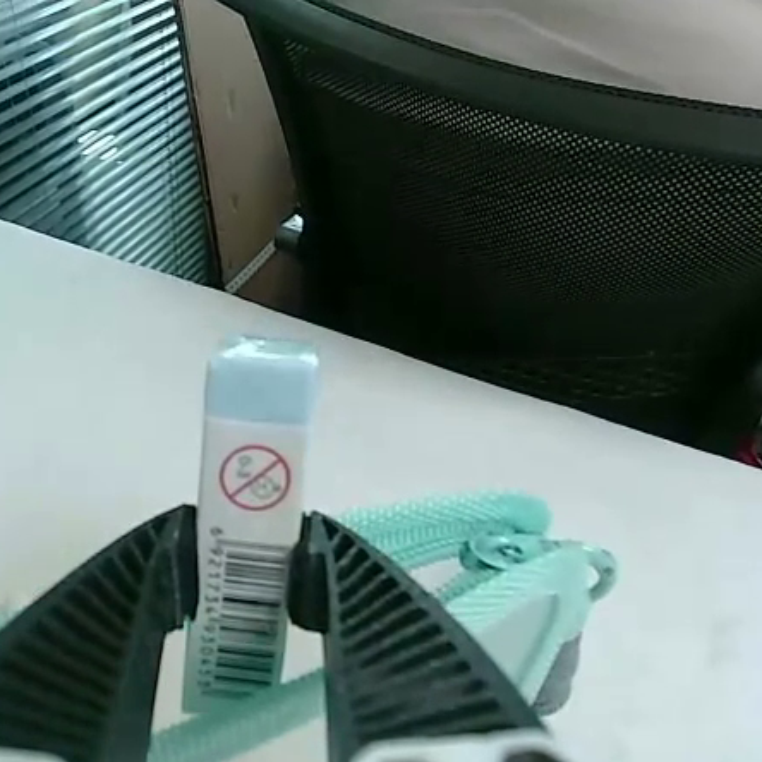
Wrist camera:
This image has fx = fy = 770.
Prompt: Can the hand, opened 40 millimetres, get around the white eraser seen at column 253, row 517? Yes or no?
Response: Yes.

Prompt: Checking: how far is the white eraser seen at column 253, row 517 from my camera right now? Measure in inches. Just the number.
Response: 5.2

